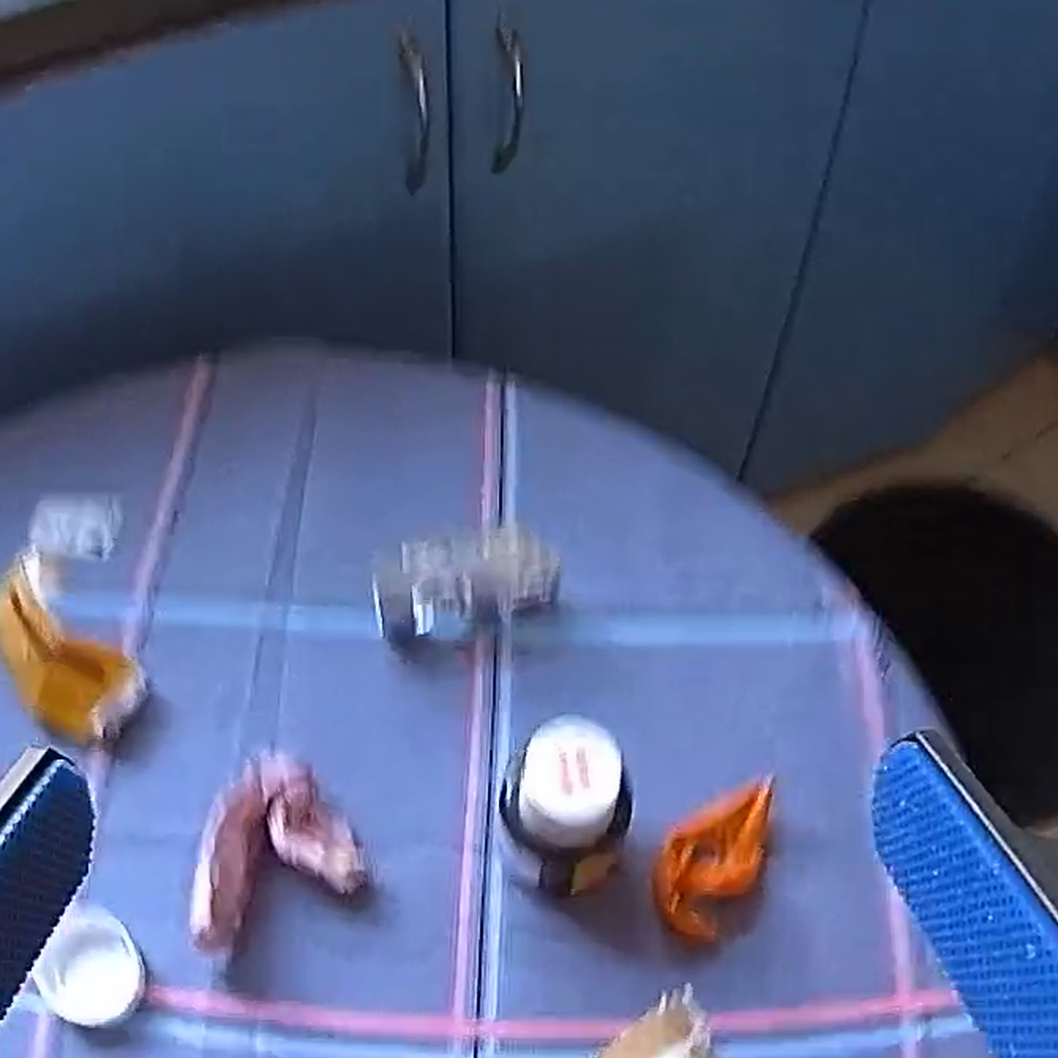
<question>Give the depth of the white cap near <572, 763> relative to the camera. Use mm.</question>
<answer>About 287 mm.</answer>
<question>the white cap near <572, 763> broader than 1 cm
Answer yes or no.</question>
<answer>Yes.</answer>
